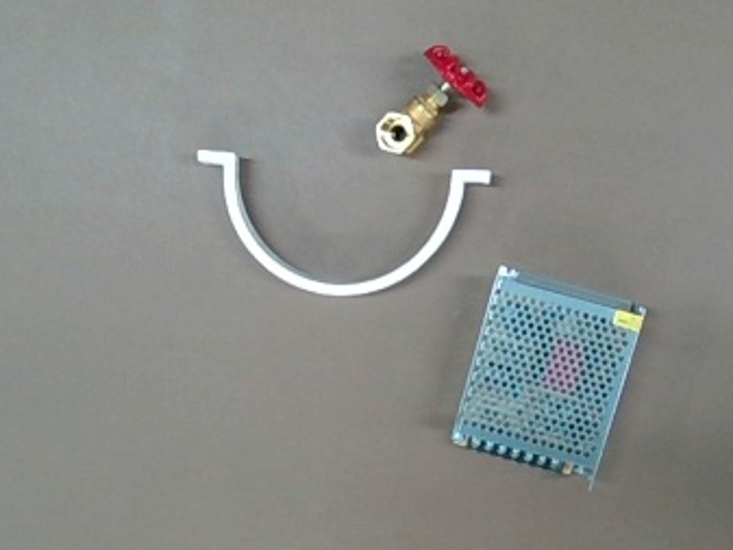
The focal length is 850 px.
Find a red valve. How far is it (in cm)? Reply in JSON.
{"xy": [460, 77], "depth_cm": 53.5}
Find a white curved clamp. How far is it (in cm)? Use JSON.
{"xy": [227, 159], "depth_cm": 56.6}
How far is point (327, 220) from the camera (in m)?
0.59
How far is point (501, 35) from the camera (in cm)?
57.2
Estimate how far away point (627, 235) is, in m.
0.59
